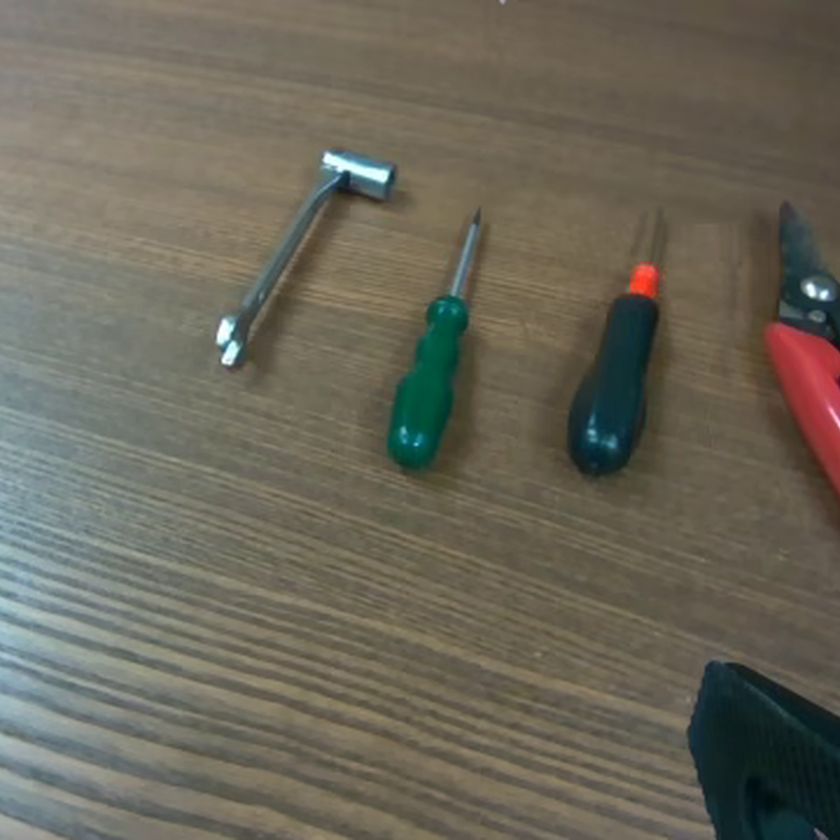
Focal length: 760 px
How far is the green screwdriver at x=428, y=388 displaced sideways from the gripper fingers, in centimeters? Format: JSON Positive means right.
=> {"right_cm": 3.2}
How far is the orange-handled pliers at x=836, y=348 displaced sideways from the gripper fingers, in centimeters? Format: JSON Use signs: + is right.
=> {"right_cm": 17.6}
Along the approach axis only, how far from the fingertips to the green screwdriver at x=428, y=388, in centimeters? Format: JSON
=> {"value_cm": 15.4}
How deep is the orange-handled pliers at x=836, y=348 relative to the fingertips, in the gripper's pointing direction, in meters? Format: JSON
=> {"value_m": 0.176}
